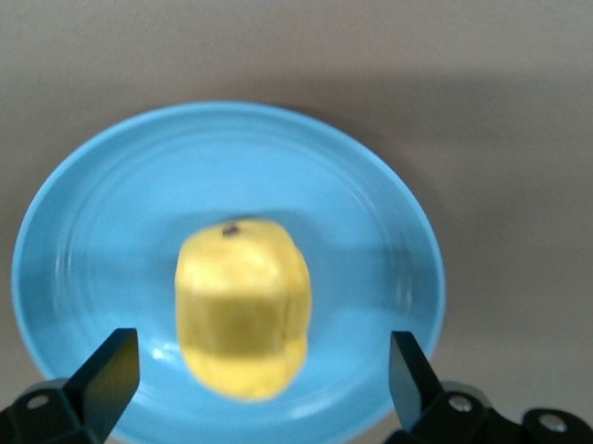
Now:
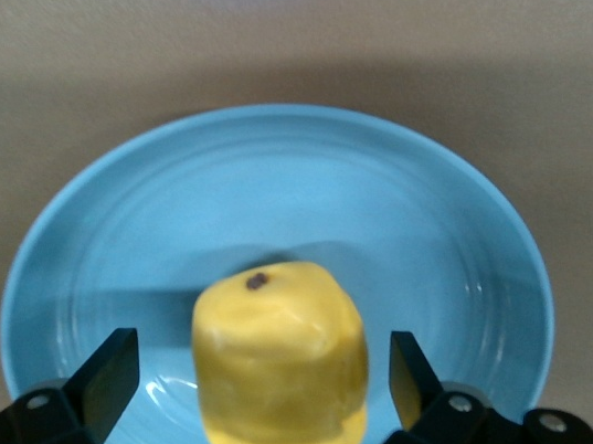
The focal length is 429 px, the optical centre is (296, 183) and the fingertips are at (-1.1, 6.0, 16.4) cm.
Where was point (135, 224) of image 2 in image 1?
[121, 192]
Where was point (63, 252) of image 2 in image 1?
[61, 215]
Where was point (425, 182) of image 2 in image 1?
[355, 171]
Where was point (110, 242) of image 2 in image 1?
[101, 206]
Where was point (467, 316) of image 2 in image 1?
[385, 274]
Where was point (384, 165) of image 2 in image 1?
[324, 156]
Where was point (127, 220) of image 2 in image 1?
[114, 188]
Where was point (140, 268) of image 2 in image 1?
[125, 228]
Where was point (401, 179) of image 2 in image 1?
[336, 168]
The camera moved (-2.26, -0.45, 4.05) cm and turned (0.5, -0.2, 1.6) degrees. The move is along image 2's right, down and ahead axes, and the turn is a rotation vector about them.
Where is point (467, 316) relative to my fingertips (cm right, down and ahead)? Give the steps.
Match in image 1: (385, 274)
Lens distortion: small
Corrected for the turn = (385, 274) rotated by (-0.5, 0.2, -1.6) degrees = (389, 275)
Shift in x = 389 - 467 = -78 px
Pixels from centre = 389 - 296 = 93 px
Depth = (focal length × move right - pixels from centre × move ahead) / shift = (429 × (-2.26) - 93 × 4.05) / (-78) = (-969.54 - 376.65) / (-78) = -1346.19 / (-78) = 17.3 cm
Right of the camera = (x - centre x) × depth / focal length = (467 - 296) × 17.3 / 429 = 6.9 cm
Down from the camera = (y - centre y) × depth / focal length = (316 - 183) × 17.3 / 429 = 5.4 cm
Offset = (right, down, depth) - fingertips = (6.9, 5.4, 17.3) - (-1.1, 6.0, 16.4) = (8.0, -0.6, 0.9) cm
Between the fingers? no
